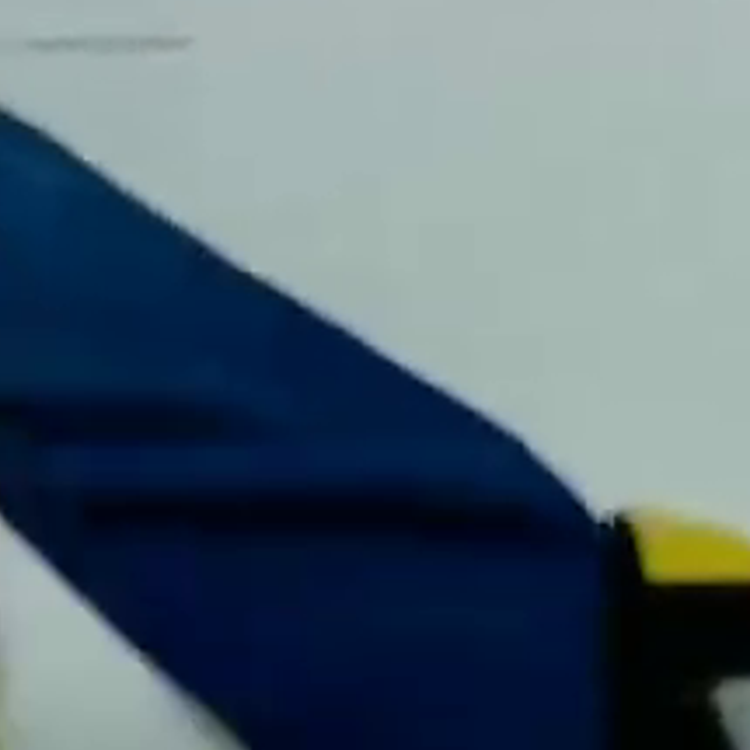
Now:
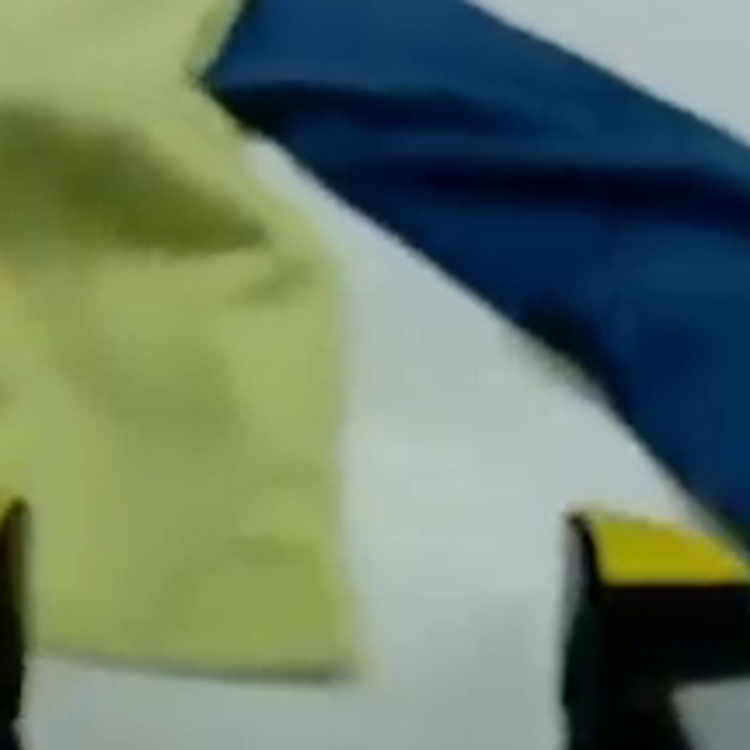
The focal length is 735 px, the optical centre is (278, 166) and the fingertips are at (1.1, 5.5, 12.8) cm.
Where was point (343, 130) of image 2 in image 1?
[11, 447]
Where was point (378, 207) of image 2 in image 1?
[36, 544]
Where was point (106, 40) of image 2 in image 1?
out of view
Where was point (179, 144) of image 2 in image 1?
out of view
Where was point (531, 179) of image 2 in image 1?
[208, 504]
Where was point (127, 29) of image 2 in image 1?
out of view
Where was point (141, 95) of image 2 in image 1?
out of view
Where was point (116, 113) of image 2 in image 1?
out of view
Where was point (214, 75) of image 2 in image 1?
out of view
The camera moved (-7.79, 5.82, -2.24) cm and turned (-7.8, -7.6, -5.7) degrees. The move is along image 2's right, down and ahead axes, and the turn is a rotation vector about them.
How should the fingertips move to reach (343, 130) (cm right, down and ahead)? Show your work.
Match in image 1: (11, 447)
Lens distortion: too large to triangulate
Estimated depth ≈ 23.2 cm
Right of the camera = (x − centre x) × depth ÷ focal length = (343 − 278) × 23.2 ÷ 735 = 2.1 cm
Down from the camera = (y − centre y) × depth ÷ focal length = (130 − 166) × 23.2 ÷ 735 = -1.1 cm
Offset = (right, down, depth) − fingertips = (2.1, -1.1, 23.2) − (1.1, 5.5, 12.8) = (1.0, -6.6, 10.4) cm
Between the fingers? no
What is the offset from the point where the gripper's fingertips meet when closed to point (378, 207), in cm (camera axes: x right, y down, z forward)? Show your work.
Match in image 1: (36, 544)
Lens distortion: too large to triangulate
Estimated depth ≈ 21.1 cm
Right of the camera = (x − centre x) × depth ÷ focal length = (378 − 278) × 21.1 ÷ 735 = 2.9 cm
Down from the camera = (y − centre y) × depth ÷ focal length = (207 − 166) × 21.1 ÷ 735 = 1.2 cm
Offset = (right, down, depth) − fingertips = (2.9, 1.2, 21.1) − (1.1, 5.5, 12.8) = (1.8, -4.3, 8.3) cm
Between the fingers? no
